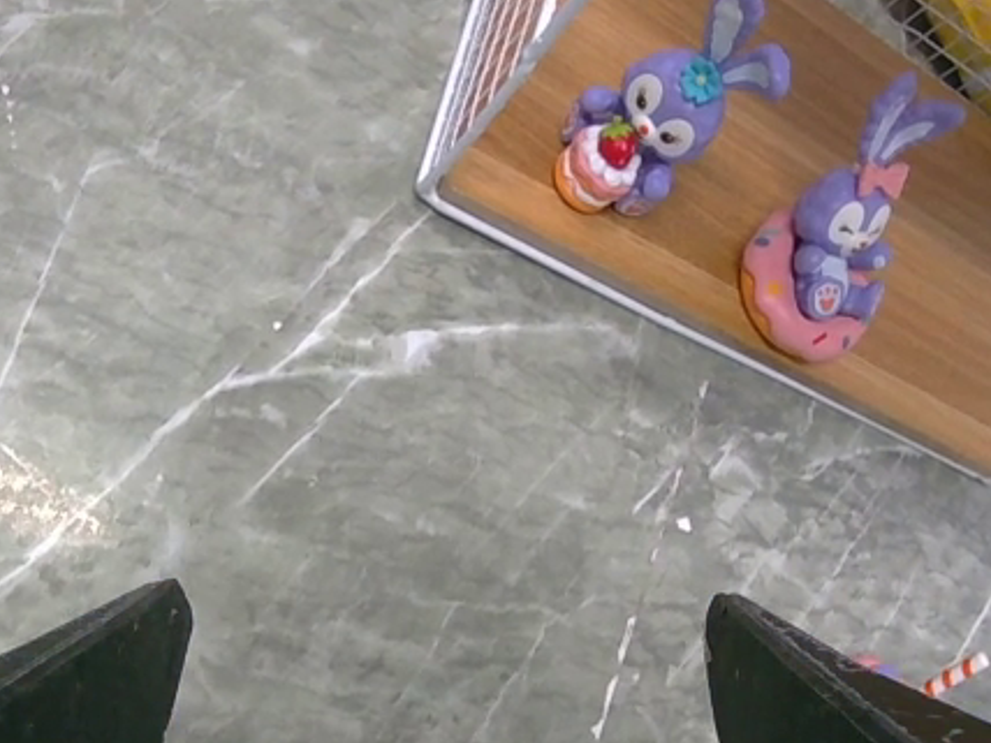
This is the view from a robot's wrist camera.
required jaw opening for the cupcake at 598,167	3.2 centimetres
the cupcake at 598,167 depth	30.9 centimetres
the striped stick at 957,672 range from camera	38.6 centimetres
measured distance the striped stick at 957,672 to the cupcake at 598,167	26.1 centimetres
